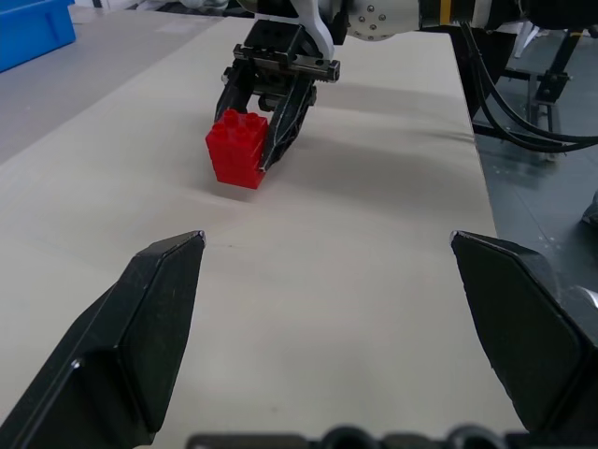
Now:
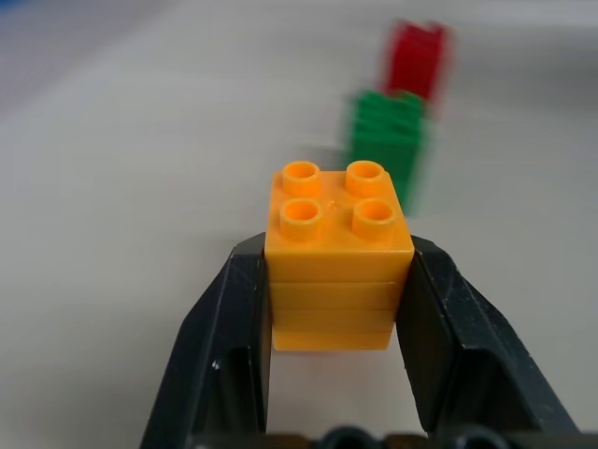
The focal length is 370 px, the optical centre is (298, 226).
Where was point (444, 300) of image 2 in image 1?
on the gripper
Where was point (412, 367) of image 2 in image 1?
on the gripper
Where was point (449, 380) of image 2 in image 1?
on the gripper
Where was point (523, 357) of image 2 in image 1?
on the gripper
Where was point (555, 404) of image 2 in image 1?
on the gripper
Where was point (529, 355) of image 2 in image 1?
on the gripper
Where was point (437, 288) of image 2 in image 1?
on the gripper
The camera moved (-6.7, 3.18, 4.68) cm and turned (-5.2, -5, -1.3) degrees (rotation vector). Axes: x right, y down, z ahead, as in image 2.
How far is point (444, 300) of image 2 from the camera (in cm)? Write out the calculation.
Match in image 1: it moves with the camera, so can't triangulate
Depth by eye ≈ 6.7 cm
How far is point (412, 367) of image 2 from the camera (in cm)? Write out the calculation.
Match in image 1: it moves with the camera, so can't triangulate
Depth by eye ≈ 7.8 cm
